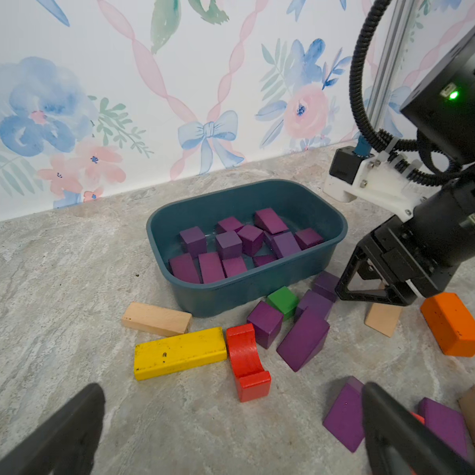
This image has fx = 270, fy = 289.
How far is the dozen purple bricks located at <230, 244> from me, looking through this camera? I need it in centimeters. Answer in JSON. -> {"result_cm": 35.8}
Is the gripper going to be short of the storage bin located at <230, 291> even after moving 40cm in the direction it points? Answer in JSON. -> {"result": false}
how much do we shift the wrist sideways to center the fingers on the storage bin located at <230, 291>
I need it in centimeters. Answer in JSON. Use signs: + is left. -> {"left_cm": 0.4}
